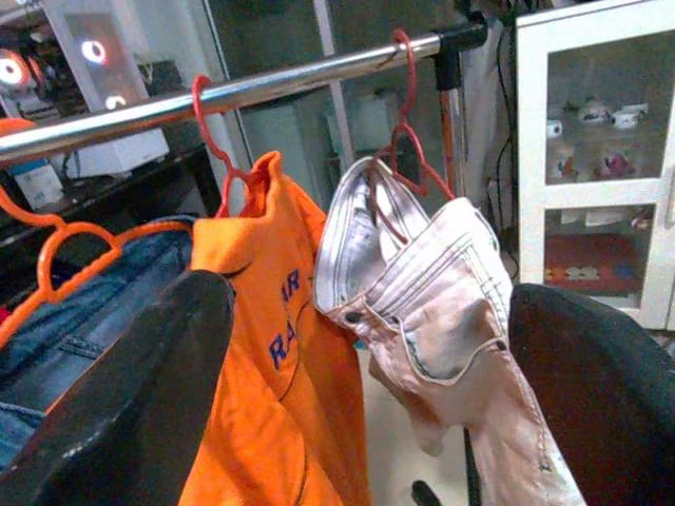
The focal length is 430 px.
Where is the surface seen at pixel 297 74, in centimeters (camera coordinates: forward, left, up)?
(33.1, 3.6, 14.0)

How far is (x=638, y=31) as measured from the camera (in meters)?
0.849

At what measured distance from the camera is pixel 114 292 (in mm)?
343

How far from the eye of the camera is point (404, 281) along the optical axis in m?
0.372

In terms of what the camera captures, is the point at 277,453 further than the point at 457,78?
No

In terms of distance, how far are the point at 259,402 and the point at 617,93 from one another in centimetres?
101.5

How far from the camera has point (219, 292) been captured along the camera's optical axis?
9.0 cm

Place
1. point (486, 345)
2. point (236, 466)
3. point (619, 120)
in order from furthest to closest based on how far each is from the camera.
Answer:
point (619, 120), point (486, 345), point (236, 466)

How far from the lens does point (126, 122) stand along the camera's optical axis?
0.288 meters

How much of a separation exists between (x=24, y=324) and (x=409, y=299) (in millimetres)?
289

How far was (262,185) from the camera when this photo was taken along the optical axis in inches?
15.85

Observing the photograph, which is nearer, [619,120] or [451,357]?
[451,357]

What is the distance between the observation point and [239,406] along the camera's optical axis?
254 millimetres

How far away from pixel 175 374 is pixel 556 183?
1.115m

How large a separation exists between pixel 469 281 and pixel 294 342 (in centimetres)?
16.1

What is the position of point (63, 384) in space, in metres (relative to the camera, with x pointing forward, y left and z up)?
(0.284, 0.188, -0.087)

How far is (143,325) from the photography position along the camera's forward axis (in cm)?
7.7
